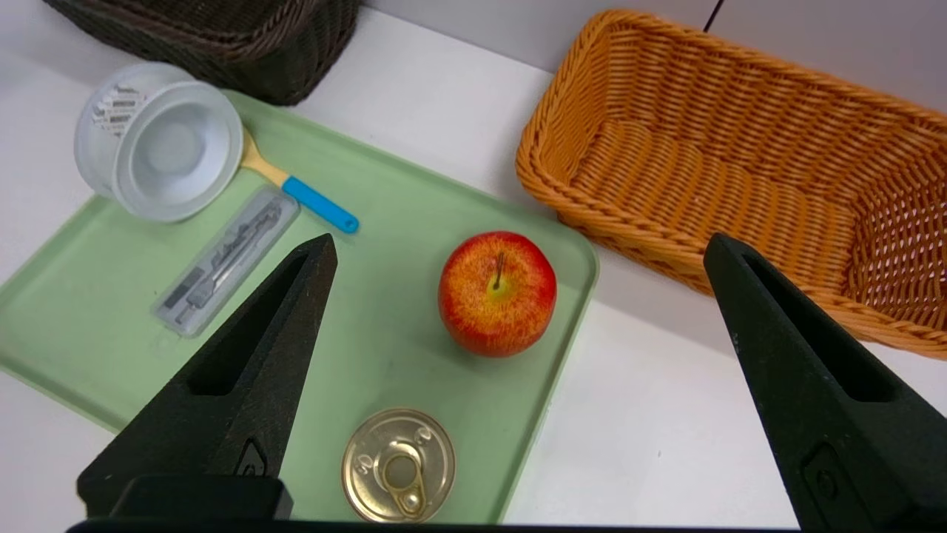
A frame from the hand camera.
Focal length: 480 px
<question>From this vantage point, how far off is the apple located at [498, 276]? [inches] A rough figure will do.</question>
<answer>~12 in.</answer>
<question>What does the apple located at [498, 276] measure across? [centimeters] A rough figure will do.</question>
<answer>~7 cm.</answer>
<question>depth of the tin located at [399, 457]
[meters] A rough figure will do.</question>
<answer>~0.28 m.</answer>
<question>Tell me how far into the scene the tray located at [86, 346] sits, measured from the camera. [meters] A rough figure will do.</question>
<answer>~0.33 m.</answer>
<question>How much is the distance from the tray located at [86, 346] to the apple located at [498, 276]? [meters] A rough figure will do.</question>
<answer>~0.29 m.</answer>
